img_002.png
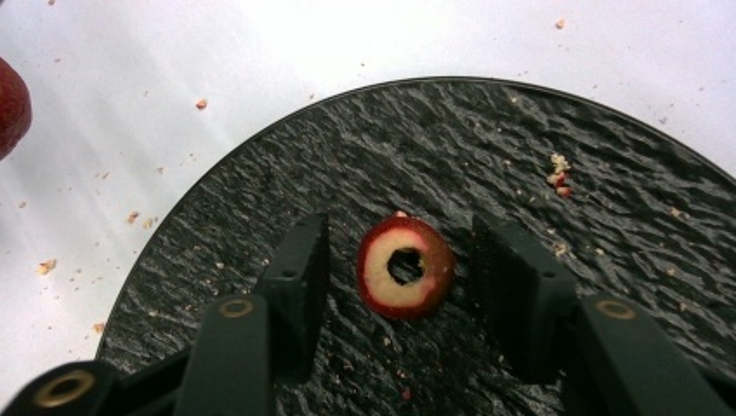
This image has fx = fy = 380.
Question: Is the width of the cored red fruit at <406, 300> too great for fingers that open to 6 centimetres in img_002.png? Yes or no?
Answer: no

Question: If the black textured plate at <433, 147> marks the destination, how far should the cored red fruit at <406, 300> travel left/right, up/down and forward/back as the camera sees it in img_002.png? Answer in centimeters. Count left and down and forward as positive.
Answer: [-1.0, -4.4, 1.7]

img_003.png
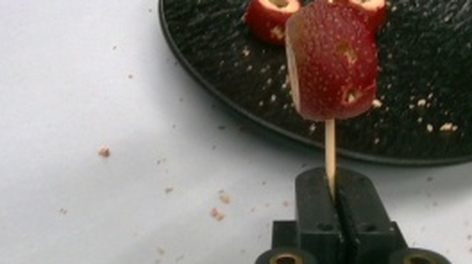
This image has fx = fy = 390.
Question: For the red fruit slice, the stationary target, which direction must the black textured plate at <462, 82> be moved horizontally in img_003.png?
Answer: left

